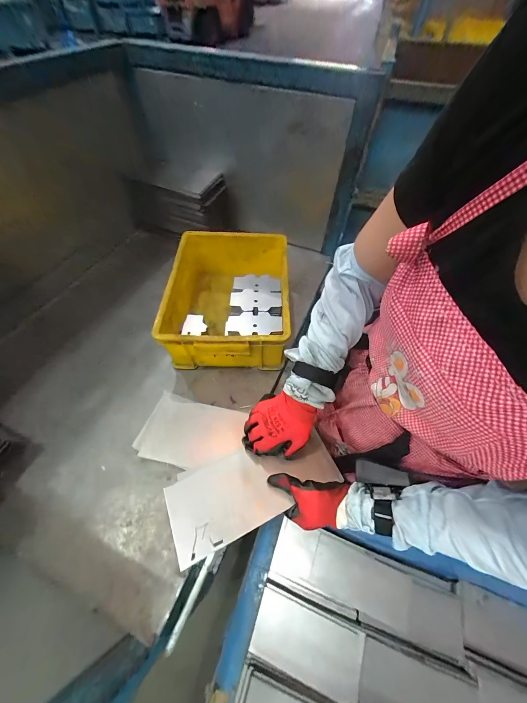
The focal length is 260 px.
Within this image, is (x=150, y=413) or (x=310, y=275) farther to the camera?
(x=310, y=275)

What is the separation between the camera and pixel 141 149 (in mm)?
879

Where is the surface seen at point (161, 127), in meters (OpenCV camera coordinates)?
(-0.321, -0.706, 0.814)

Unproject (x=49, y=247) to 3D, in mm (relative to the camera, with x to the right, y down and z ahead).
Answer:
(-601, -291, 727)

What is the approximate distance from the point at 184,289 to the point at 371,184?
3.871 feet

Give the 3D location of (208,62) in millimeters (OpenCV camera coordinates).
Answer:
(-123, -645, 578)

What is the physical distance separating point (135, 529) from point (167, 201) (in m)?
0.789

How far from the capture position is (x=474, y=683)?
2.005 feet

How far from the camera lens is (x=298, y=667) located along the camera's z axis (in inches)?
24.80

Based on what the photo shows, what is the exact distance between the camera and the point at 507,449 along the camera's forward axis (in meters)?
0.190

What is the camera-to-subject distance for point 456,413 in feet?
0.688

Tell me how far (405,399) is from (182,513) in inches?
14.70

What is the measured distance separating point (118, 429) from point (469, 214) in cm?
59.1

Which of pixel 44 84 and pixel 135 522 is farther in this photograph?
pixel 44 84

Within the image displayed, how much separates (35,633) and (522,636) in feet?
3.721

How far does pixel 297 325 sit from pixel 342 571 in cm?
72.6

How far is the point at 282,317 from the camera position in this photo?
50.6cm

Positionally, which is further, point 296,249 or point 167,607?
point 296,249

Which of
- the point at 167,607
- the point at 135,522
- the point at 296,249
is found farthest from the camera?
the point at 296,249

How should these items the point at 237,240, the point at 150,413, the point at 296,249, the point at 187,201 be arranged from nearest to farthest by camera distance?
the point at 150,413 < the point at 237,240 < the point at 187,201 < the point at 296,249

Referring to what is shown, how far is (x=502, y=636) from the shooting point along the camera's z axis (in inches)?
27.30

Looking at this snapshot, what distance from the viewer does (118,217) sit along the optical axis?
30.09 inches

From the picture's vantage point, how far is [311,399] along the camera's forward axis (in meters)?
0.381
